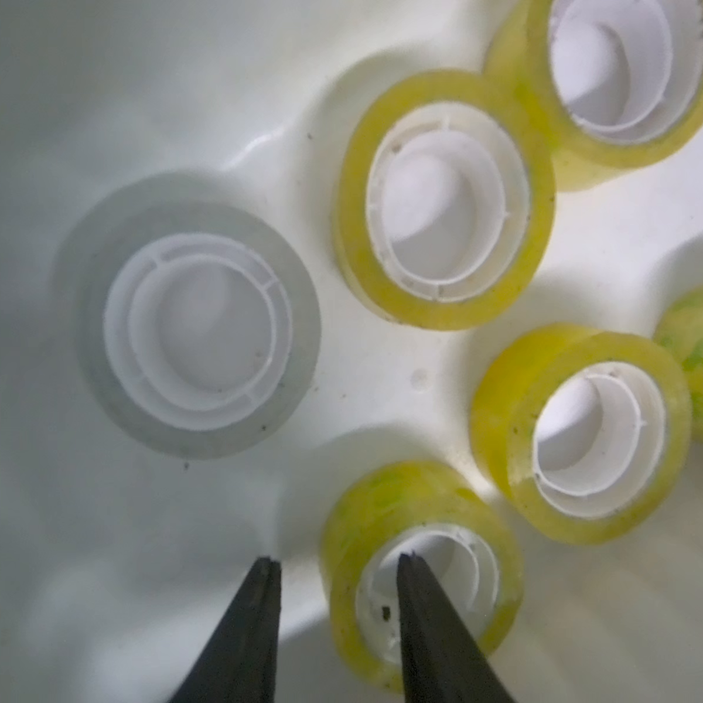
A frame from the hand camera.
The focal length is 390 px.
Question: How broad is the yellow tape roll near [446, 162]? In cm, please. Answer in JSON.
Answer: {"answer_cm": 4.7}

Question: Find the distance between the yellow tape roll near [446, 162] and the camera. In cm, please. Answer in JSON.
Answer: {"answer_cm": 9.7}

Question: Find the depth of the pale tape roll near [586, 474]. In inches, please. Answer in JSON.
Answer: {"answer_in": 4.4}

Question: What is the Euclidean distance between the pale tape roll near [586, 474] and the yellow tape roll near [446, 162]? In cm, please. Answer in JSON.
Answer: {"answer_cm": 8.9}

